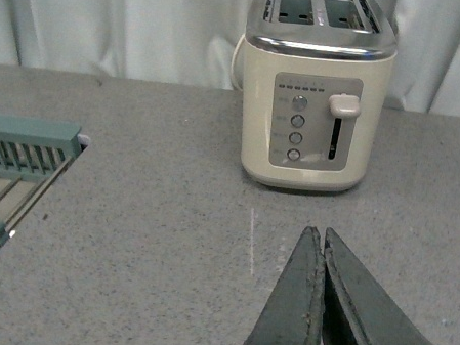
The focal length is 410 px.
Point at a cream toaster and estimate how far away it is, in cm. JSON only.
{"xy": [320, 47], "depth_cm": 37.3}
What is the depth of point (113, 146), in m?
0.537
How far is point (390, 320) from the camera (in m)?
0.069
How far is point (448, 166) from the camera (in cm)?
55.3
